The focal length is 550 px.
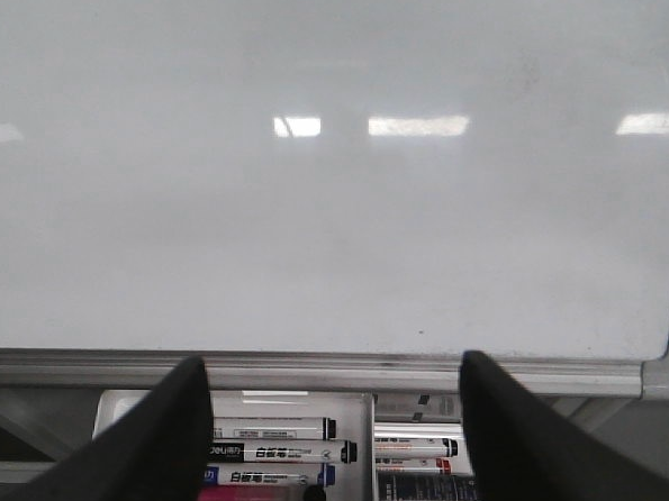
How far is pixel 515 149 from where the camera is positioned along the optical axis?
23.7cm

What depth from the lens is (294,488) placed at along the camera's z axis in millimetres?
387

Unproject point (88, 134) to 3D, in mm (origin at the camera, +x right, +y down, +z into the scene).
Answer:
(-106, -50, 239)

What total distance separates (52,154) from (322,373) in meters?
0.16

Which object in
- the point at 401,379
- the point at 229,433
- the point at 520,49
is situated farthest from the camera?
the point at 229,433

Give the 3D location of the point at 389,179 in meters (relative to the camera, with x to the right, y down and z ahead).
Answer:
(0.024, -0.032, 0.242)

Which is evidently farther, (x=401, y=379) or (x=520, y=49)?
(x=401, y=379)

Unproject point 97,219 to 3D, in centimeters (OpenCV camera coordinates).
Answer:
(-10.7, -1.4, 25.1)

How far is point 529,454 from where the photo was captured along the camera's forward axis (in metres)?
0.08

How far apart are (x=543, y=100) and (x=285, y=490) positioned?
0.30 meters

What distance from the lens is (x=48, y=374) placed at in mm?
271

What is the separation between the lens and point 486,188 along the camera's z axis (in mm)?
242

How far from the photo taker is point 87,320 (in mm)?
267

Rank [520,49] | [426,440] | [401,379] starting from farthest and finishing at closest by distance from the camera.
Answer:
[426,440] → [401,379] → [520,49]

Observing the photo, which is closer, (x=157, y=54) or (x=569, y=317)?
(x=157, y=54)

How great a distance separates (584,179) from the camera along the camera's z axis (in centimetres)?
24.0

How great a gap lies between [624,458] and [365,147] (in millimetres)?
180

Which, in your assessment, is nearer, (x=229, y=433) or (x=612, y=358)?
(x=612, y=358)

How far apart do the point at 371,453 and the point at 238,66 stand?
276 mm

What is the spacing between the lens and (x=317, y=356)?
0.887ft

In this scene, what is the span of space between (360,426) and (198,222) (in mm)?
225

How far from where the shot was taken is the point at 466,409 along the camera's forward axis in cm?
11.2

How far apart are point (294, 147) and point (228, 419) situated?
0.807 feet
